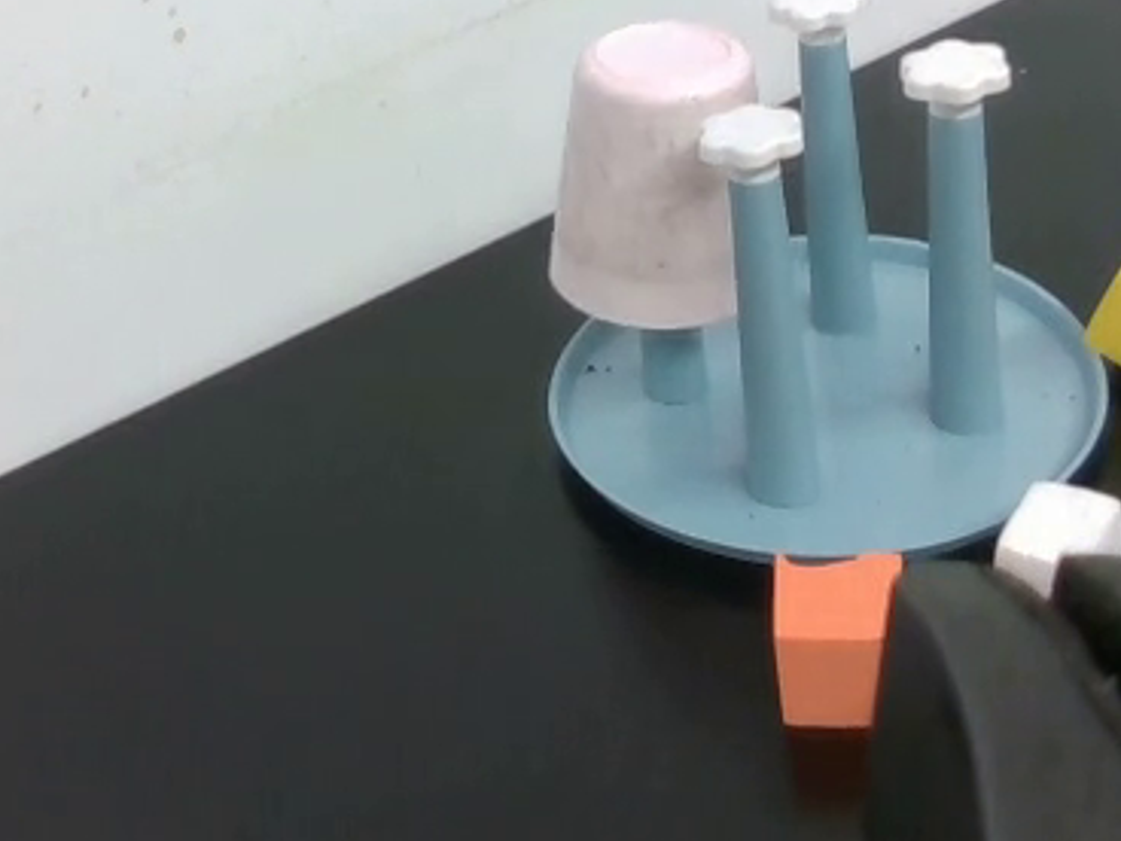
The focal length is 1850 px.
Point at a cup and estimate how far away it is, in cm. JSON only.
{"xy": [650, 178], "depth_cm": 63.3}
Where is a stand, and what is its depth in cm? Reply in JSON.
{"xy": [875, 498], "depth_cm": 63.9}
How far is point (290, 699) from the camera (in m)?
0.59
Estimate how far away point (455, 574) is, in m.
0.64
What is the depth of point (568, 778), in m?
0.55
